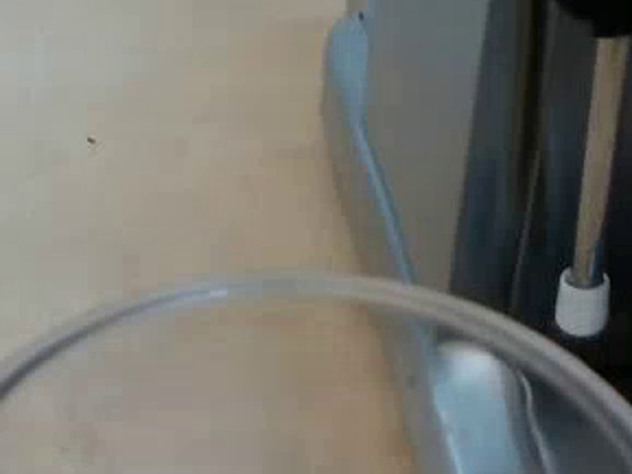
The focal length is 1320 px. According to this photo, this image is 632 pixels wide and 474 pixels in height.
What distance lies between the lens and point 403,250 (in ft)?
1.347

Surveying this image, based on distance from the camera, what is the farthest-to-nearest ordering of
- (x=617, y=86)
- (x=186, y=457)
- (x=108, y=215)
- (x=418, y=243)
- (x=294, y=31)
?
(x=294, y=31) > (x=108, y=215) > (x=418, y=243) > (x=617, y=86) > (x=186, y=457)

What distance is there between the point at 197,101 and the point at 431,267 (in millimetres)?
199

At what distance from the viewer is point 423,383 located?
0.355 feet

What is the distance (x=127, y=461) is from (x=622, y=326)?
0.289 metres

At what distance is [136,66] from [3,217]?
0.355 ft

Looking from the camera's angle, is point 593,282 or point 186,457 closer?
point 186,457

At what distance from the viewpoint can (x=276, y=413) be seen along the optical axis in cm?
11.2

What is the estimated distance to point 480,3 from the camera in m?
0.325

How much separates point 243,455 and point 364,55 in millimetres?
377

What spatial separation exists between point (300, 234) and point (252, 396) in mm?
380

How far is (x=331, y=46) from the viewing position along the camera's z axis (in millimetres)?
500

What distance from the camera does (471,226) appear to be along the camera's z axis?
1.160 ft

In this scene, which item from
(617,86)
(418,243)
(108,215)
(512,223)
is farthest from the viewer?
(108,215)

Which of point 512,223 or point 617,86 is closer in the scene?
point 617,86

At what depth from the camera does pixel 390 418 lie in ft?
0.368

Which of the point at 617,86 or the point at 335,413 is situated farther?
the point at 617,86

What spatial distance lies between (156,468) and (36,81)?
0.468m

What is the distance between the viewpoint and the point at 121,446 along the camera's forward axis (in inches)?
4.27

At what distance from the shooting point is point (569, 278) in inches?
13.42

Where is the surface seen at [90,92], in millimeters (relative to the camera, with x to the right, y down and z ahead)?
(-93, -60, 554)

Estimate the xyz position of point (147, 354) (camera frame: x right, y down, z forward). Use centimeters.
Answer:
(-1.4, 1.0, 10.8)

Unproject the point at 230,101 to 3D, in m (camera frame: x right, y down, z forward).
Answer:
(-0.035, -0.056, 0.552)
